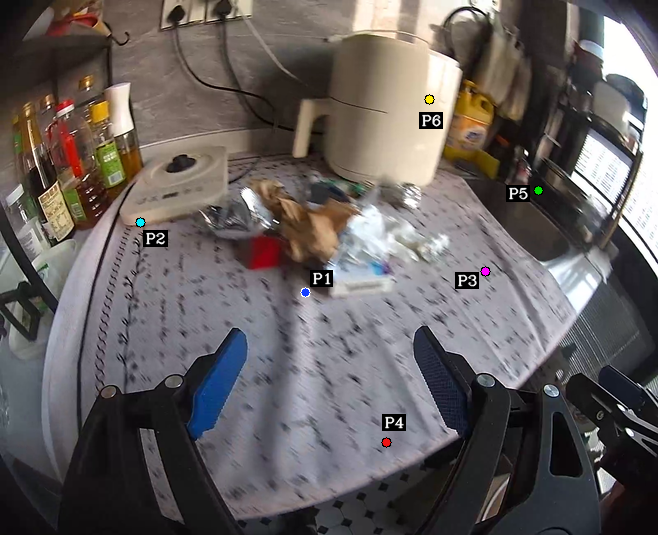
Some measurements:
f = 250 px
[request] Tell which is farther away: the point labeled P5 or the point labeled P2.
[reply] The point labeled P5.
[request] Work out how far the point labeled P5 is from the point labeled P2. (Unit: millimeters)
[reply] 927 millimetres.
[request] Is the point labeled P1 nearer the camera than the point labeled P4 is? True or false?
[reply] False.
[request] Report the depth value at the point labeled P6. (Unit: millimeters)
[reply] 307 millimetres.
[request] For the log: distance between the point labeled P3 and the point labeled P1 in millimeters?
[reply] 245 millimetres.
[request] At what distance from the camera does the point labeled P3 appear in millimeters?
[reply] 300 millimetres.
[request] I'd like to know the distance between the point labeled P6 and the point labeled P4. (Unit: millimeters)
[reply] 430 millimetres.
